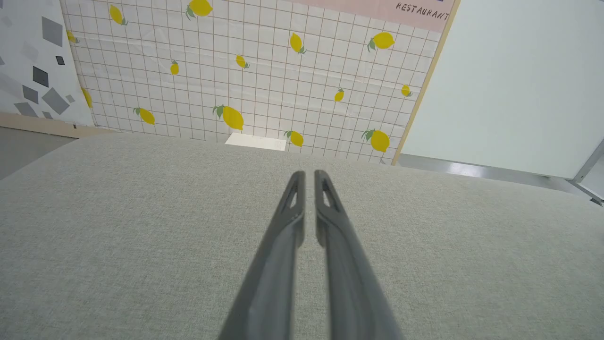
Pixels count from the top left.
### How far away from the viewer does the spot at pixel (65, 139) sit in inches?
about 38.0 inches

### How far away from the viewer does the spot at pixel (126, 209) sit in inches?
about 10.0 inches

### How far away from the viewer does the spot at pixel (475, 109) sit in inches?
about 41.4 inches

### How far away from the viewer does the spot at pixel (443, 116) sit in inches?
about 42.5 inches

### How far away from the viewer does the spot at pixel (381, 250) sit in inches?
about 9.9 inches

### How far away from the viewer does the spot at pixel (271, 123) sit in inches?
about 36.4 inches

